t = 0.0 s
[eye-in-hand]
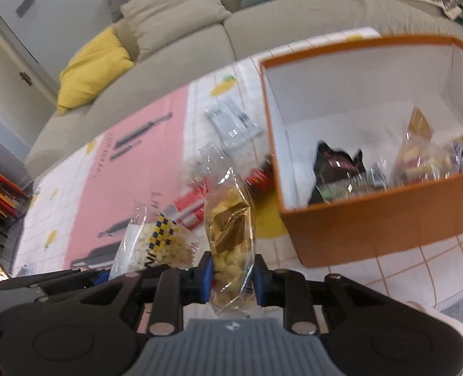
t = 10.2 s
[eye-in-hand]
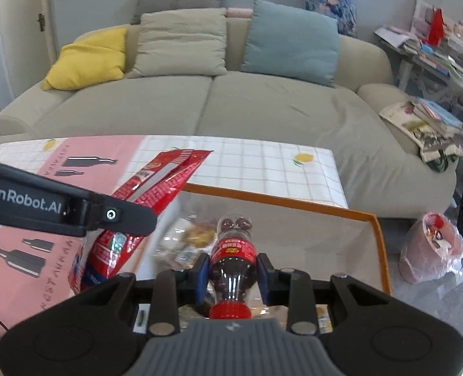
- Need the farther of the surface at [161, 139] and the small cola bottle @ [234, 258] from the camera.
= surface at [161, 139]
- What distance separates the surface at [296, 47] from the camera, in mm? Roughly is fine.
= 924
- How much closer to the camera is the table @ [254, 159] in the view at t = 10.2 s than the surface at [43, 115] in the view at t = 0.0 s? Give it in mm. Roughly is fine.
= 1551
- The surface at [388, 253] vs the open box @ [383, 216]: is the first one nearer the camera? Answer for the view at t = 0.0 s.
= No.
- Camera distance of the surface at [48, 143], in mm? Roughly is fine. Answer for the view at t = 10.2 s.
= 600
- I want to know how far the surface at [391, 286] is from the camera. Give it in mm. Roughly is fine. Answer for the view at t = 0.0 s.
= 171
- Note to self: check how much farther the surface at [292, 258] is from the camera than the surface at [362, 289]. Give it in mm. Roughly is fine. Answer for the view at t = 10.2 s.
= 292
